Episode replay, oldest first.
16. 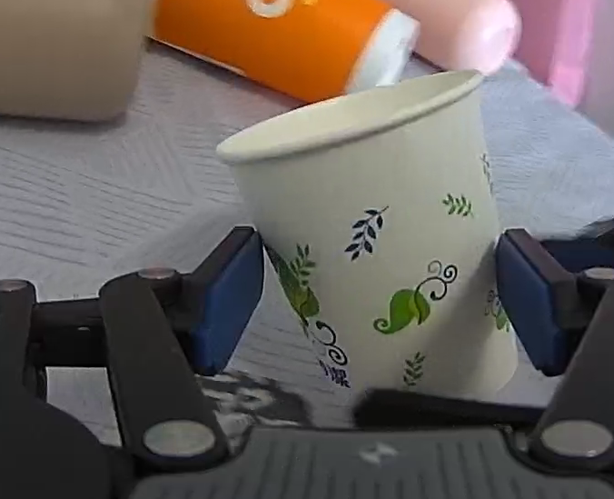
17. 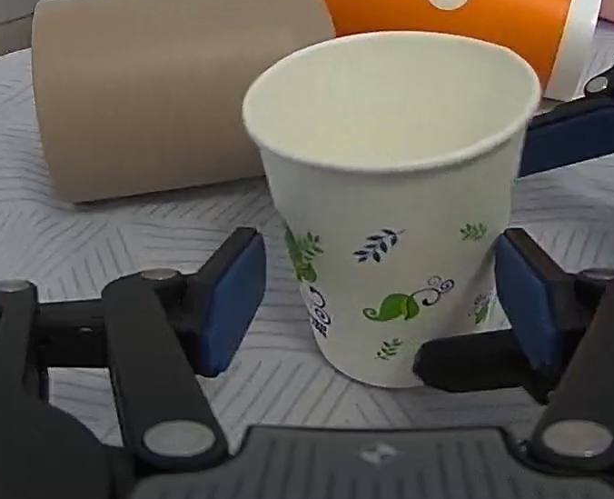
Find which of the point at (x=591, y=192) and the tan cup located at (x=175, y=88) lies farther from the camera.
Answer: The point at (x=591, y=192).
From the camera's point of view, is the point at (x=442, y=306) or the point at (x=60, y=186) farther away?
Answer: The point at (x=60, y=186).
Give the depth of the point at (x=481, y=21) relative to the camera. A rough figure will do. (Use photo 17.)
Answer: Approximately 27 centimetres.
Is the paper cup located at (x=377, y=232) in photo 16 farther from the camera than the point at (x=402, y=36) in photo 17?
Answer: No.
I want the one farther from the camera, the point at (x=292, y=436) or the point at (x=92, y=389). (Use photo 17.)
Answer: The point at (x=92, y=389).
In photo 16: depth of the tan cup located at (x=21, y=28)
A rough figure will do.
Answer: Approximately 24 centimetres.
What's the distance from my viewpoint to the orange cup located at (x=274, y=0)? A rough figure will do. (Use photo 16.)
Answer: Approximately 30 centimetres.
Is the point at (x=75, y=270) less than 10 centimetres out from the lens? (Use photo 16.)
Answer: No.
